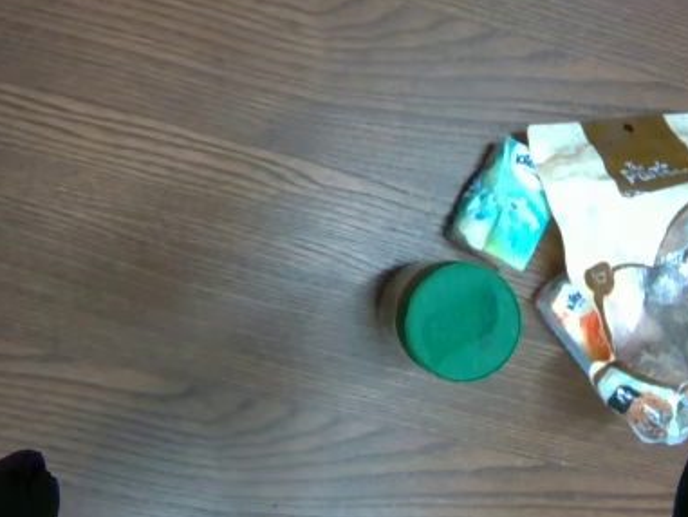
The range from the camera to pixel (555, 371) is 40.9 cm.
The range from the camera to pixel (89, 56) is 37.7 cm.
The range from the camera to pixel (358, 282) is 39.4 cm.
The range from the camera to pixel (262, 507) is 38.6 cm.
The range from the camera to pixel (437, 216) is 40.0 cm.
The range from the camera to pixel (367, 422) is 39.4 cm.
